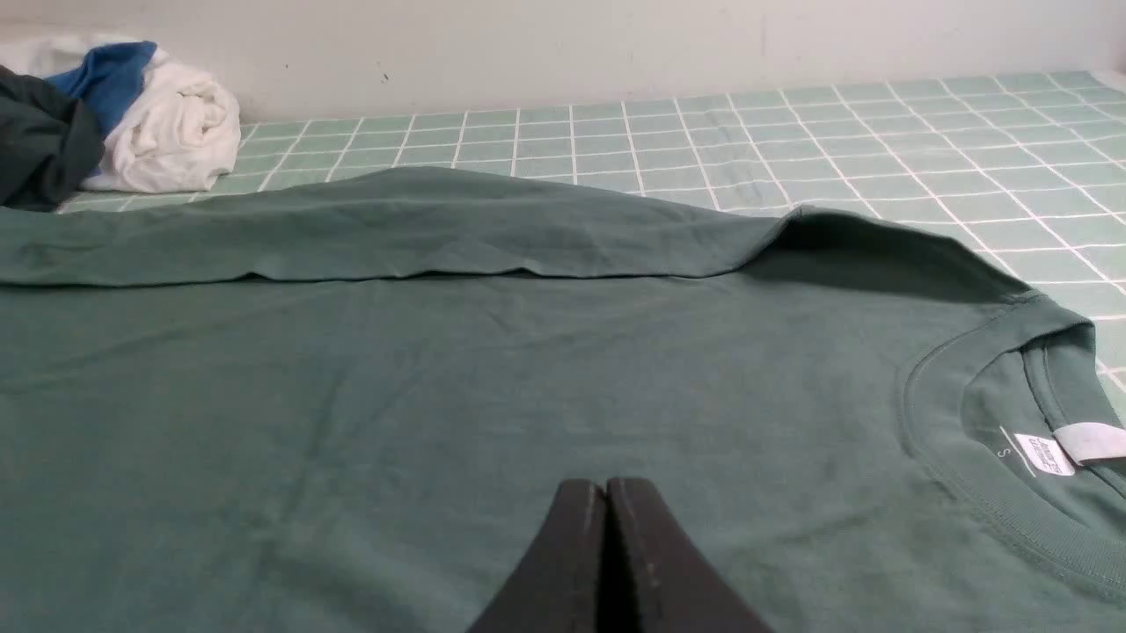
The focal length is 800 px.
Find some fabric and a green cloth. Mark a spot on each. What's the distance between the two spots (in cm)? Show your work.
Fabric: at (103, 82), depth ≈ 69.8 cm
Green cloth: at (322, 370), depth ≈ 41.2 cm
Gap across the image ≈ 36.9 cm
Depth gap = 69.8 - 41.2 = 28.6 cm
Total distance = √(gap across the image² + depth gap²) = √(36.9² + 28.6²) = 46.7 cm
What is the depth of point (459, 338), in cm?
43.1
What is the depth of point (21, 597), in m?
0.298
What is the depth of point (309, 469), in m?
0.352
